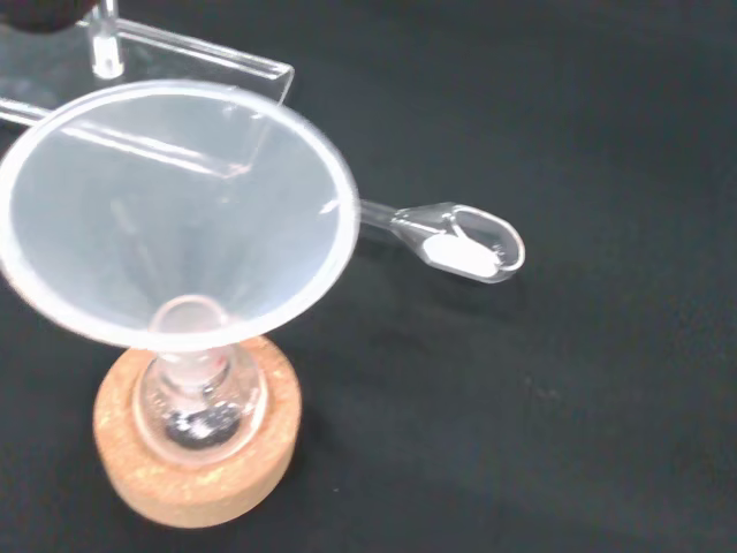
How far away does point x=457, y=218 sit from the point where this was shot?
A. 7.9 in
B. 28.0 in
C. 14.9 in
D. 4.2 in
C.
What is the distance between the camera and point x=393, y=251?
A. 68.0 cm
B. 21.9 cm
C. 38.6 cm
C.
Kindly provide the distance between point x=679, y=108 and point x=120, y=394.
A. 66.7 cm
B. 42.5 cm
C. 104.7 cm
B.
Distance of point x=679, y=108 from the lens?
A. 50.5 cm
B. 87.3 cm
A.
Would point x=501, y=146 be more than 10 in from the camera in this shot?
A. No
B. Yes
B.
